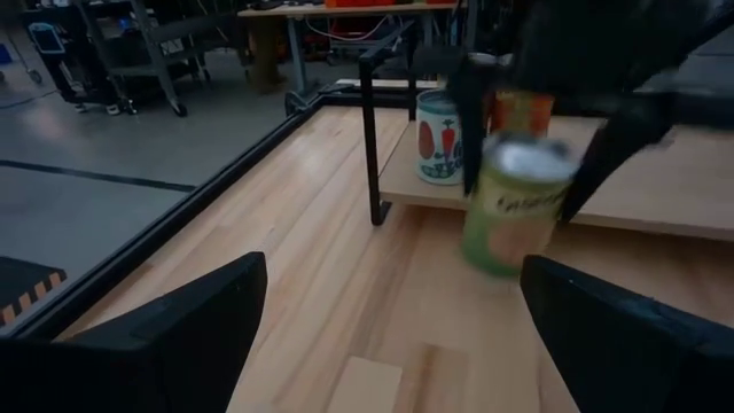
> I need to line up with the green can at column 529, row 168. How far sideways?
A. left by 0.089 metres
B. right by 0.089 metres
B.
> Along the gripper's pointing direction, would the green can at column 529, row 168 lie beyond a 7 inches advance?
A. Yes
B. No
B.
